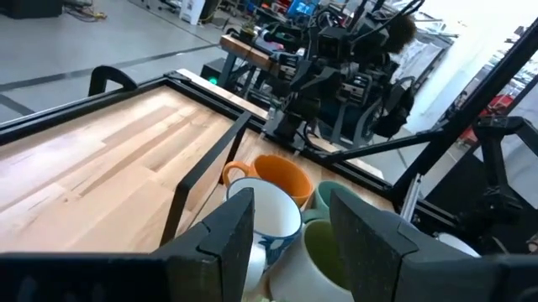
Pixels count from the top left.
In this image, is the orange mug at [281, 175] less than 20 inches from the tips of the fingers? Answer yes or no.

Yes

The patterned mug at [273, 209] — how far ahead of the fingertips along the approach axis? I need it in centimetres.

16.9

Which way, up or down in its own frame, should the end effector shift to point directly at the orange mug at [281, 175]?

down

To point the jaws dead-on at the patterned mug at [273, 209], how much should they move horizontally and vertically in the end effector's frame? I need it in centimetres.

0.8 to the left and 10.8 down

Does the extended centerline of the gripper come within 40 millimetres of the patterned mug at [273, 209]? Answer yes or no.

No

